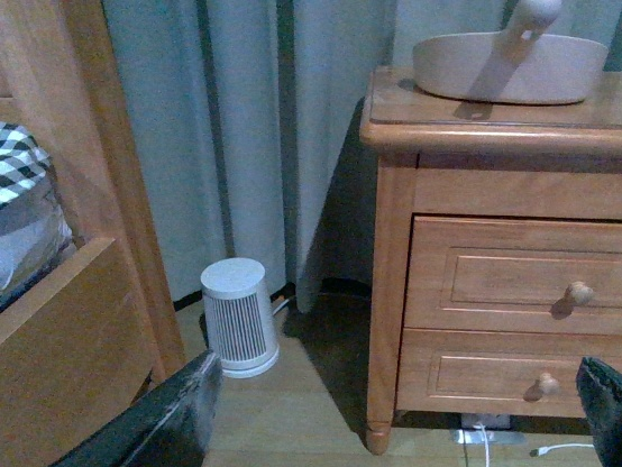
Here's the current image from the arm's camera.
Input: Fingertips to the black-and-white checked pillow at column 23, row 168: how far?
Output: 0.408 m
